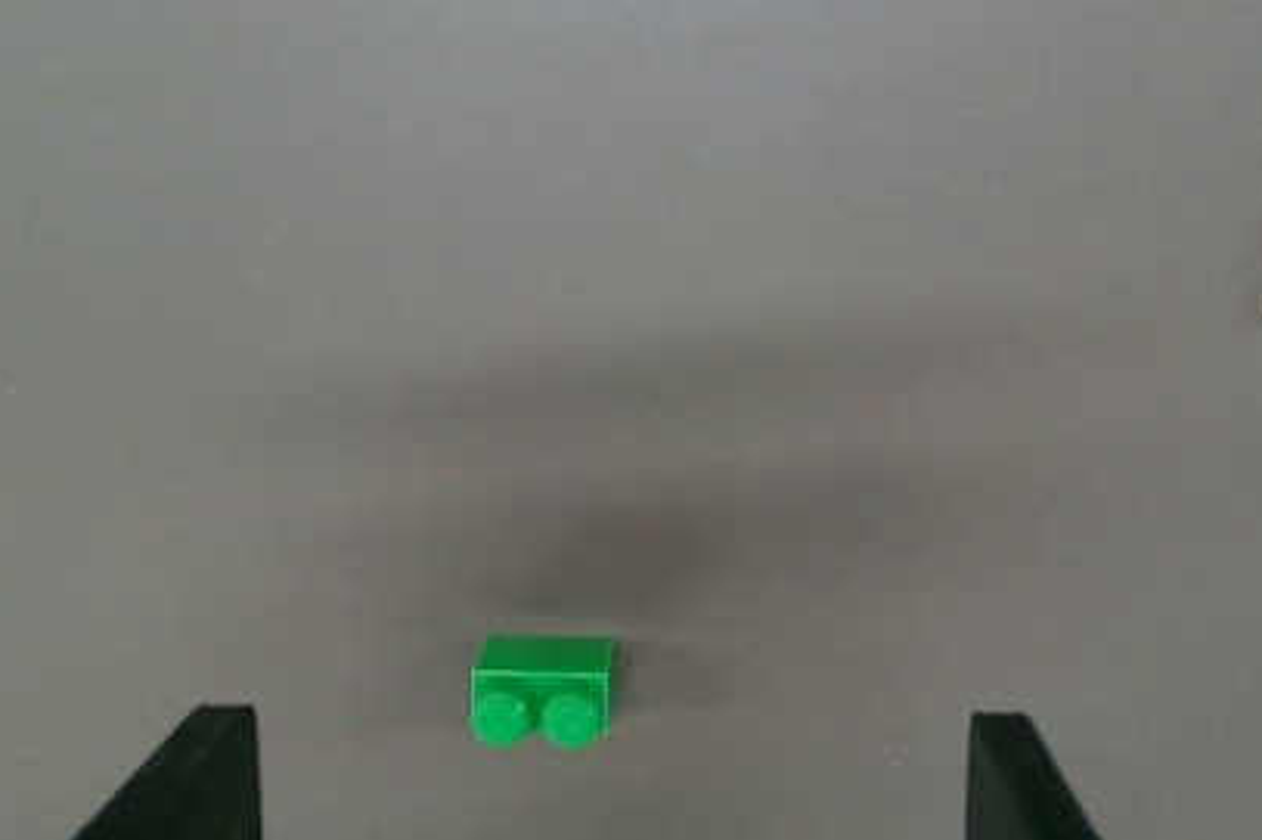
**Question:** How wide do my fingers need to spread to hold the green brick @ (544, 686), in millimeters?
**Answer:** It measures about 62 millimeters.

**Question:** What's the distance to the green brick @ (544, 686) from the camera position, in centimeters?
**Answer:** That's 54.3 centimeters.

